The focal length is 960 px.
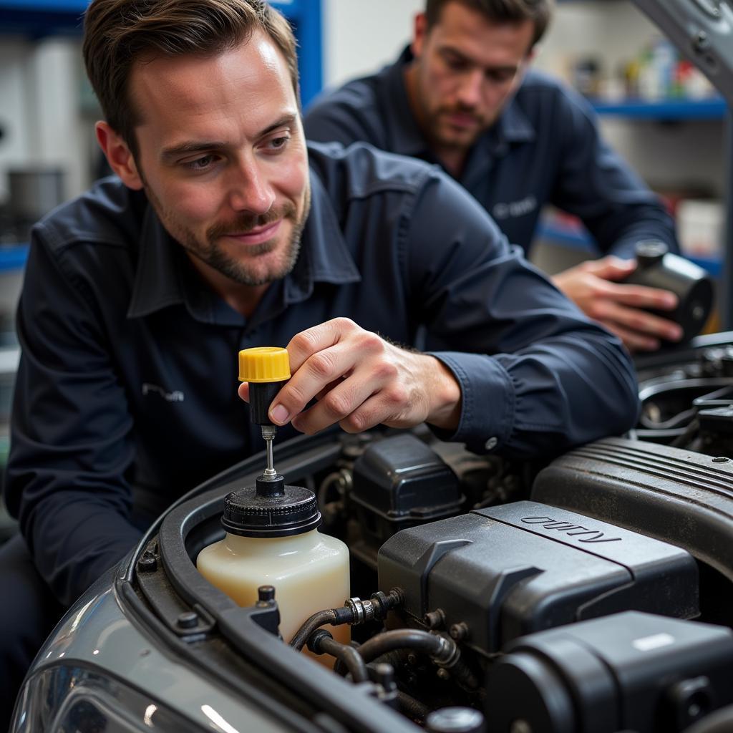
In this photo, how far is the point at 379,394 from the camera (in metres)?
0.90

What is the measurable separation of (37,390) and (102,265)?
0.60 ft

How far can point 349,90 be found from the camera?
2.03 meters

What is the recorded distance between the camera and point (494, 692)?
60 centimetres

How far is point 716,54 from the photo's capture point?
49.1 inches

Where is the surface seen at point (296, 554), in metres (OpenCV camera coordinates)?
(-0.06, 0.15, 0.78)

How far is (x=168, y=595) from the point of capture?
2.49ft

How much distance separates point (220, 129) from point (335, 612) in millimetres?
564

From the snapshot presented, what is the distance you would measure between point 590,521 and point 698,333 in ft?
2.49

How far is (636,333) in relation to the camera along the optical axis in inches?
56.6

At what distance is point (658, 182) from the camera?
3840 millimetres

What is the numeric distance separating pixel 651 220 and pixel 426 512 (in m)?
1.40

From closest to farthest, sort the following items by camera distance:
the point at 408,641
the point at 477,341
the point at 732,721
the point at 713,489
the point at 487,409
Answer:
1. the point at 732,721
2. the point at 408,641
3. the point at 713,489
4. the point at 487,409
5. the point at 477,341

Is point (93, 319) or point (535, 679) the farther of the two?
point (93, 319)

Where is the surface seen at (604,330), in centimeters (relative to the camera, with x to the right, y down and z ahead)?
(29, -4, 117)

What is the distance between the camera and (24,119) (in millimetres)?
3273

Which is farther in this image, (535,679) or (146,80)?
(146,80)

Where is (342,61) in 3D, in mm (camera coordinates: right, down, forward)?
(-101, -1291, 4059)

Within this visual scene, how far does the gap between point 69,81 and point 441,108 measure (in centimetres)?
188

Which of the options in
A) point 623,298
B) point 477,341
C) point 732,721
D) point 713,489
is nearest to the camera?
point 732,721

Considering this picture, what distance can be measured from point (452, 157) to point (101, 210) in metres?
0.94

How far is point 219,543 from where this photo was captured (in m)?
0.83
